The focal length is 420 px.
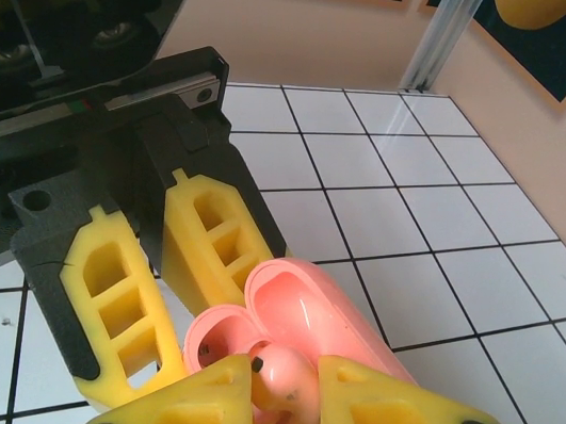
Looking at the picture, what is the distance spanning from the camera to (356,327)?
9.1 centimetres

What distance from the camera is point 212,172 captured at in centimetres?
12.0

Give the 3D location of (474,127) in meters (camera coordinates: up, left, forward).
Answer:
(0.133, -0.303, 0.670)

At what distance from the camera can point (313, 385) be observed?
85 mm

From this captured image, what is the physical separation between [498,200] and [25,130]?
0.574 m

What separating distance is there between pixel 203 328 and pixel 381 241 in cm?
38.3

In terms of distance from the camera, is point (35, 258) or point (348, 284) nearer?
point (35, 258)

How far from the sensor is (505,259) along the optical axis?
0.491 meters

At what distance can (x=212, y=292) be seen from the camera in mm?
117

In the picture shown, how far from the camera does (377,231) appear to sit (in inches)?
18.57

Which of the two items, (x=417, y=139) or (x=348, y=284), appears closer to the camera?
(x=348, y=284)

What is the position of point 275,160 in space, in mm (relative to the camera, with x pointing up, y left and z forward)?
(62, 9, 510)

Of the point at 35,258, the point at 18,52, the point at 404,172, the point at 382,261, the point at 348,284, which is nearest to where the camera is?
the point at 18,52

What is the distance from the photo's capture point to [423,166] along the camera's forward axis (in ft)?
1.875

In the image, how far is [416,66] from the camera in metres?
0.742

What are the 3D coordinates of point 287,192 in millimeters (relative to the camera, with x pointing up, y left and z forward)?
(22, -5, 479)

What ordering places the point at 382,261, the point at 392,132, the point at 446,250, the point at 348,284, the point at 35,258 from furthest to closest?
the point at 392,132 → the point at 446,250 → the point at 382,261 → the point at 348,284 → the point at 35,258

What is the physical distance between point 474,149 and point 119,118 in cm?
61.3

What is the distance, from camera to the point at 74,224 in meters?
0.100

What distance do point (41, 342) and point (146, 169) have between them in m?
0.264

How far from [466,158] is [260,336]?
582mm

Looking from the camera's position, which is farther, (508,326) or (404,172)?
(404,172)

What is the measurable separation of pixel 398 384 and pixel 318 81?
690 millimetres
